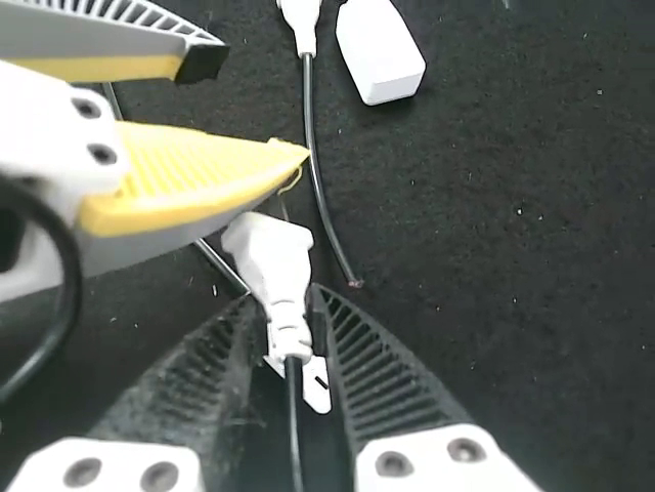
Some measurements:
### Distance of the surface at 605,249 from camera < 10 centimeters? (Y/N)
N

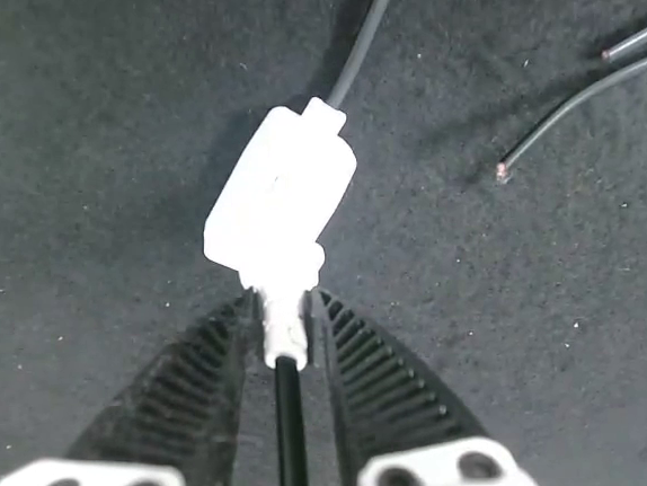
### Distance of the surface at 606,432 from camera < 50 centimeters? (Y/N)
Y

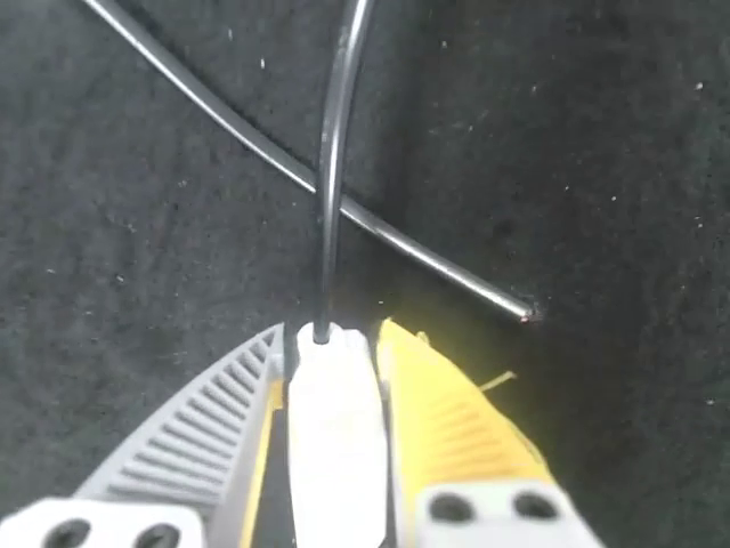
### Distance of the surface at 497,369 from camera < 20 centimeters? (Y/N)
Y

